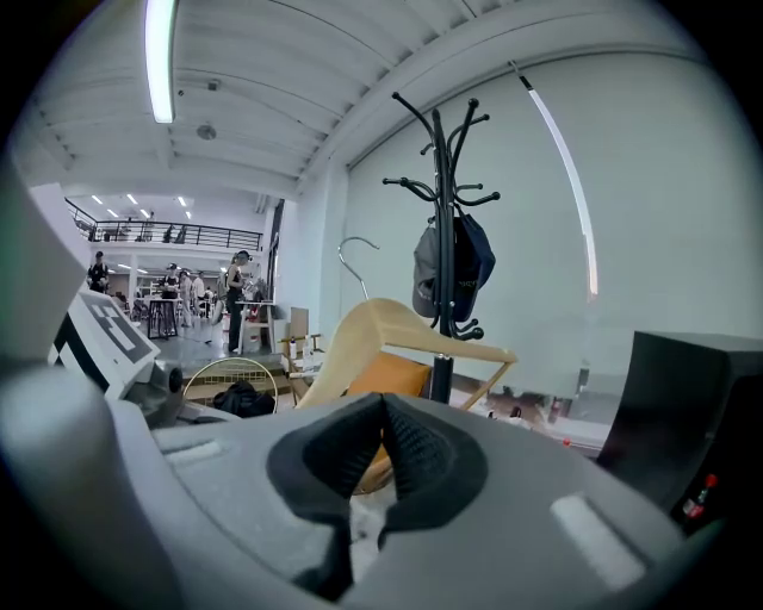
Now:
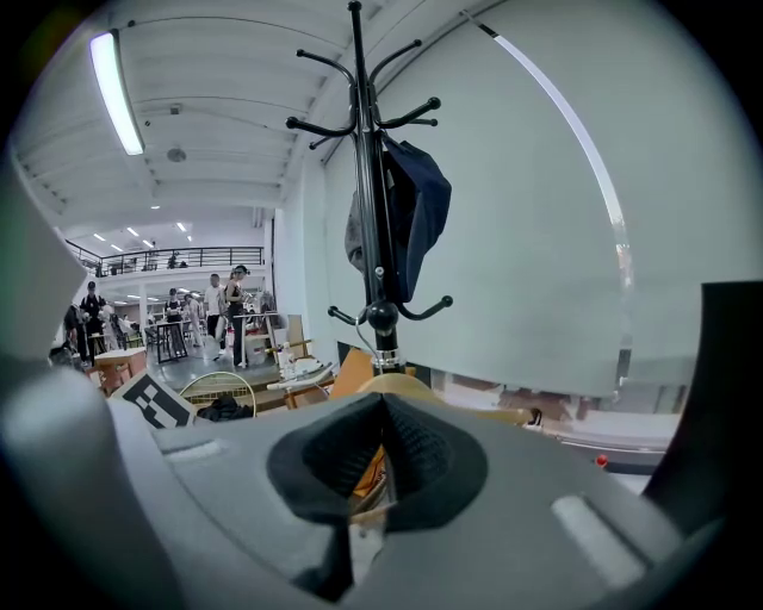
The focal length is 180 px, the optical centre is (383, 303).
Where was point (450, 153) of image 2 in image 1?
[477, 199]
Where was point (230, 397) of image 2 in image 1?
[246, 382]
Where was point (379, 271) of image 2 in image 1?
[452, 304]
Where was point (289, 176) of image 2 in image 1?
[310, 173]
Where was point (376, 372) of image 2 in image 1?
[438, 362]
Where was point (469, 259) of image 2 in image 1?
hidden
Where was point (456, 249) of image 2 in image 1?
hidden
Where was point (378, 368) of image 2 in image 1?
[440, 360]
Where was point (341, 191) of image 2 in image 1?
[366, 201]
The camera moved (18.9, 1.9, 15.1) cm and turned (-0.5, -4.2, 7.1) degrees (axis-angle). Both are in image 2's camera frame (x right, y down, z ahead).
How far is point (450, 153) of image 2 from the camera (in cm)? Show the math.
In image 1: (477, 199)
Lens distortion: too large to triangulate
Estimated depth ≈ 57.1 cm
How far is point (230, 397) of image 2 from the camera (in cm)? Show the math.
In image 1: (246, 382)
Lens distortion: too large to triangulate
Estimated depth ≈ 74.8 cm
